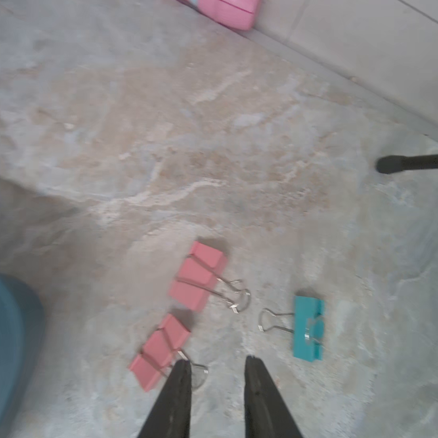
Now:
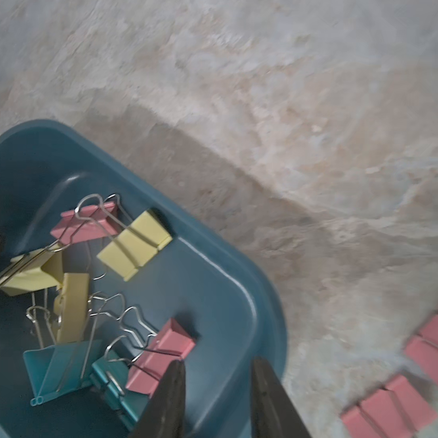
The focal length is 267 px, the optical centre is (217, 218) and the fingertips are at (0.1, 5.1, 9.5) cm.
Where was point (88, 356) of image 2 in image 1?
out of view
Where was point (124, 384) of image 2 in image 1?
out of view
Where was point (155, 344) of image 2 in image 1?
out of view
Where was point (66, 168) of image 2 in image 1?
out of view
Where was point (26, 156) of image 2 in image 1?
out of view
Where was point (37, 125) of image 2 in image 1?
out of view
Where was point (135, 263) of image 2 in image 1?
out of view
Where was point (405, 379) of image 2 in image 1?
[171, 315]
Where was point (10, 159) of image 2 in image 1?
out of view
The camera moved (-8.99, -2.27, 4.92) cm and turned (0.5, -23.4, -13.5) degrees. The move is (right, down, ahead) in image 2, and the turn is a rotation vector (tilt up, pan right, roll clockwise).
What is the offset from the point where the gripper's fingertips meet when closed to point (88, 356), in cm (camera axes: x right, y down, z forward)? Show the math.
Same point in image 1: out of view, so can't triangulate
Depth by eye: about 20.5 cm
Right of the camera: about -9.9 cm
Down from the camera: about 9.8 cm
From the fingertips = (right, down, depth) - fingertips = (-9.9, 9.8, 20.5) - (0.1, 5.1, 9.5) = (-10.0, 4.7, 11.0) cm
If I closed now, would that point be between the fingertips? no
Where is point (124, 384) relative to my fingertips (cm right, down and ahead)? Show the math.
Same point in image 1: out of view, so can't triangulate
Depth by eye: about 19.8 cm
Right of the camera: about -6.9 cm
Down from the camera: about 11.4 cm
From the fingertips = (right, down, depth) - fingertips = (-6.9, 11.4, 19.8) - (0.1, 5.1, 9.5) = (-7.0, 6.3, 10.3) cm
If I closed now, would that point be between the fingertips? no
